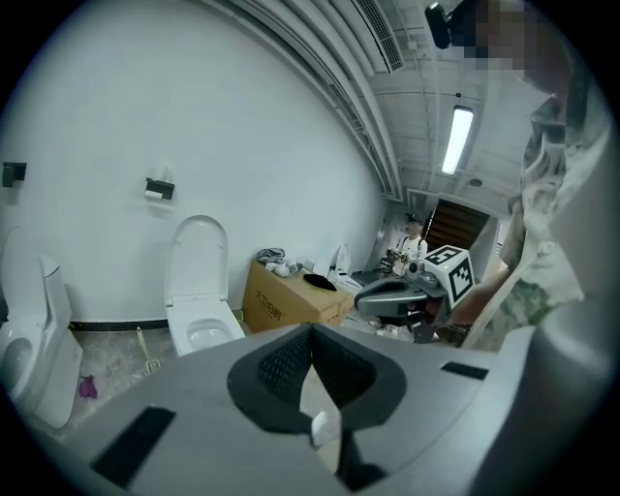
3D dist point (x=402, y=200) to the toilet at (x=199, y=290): 14.8 feet.
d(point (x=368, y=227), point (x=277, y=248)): 8.7 feet.
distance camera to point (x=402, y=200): 11.5 feet.
